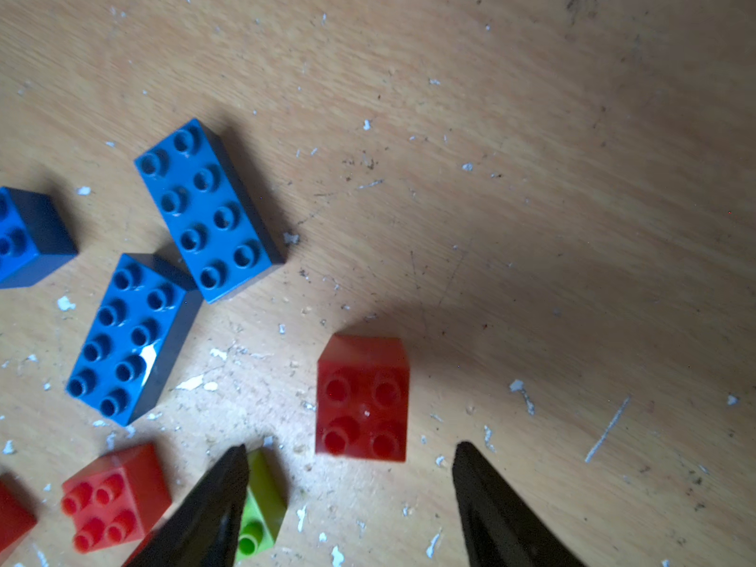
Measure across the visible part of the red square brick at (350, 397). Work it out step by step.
Actual span ≈ 3.0 cm
Edges: (316, 396), (408, 400)
Apparent span = √((408 − 316)² + (400 − 396)²) = 92 px
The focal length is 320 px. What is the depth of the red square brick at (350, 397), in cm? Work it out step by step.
Distance = focal length × actual span / apparent span = 320 × 3.0 / 92 = 10.4 cm
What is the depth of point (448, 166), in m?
0.14
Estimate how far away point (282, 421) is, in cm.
14.9
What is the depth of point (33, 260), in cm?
13.6
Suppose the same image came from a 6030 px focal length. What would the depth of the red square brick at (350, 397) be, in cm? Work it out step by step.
Distance = focal length × actual span / apparent span = 6030 × 3.0 / 92 = 196.6 cm
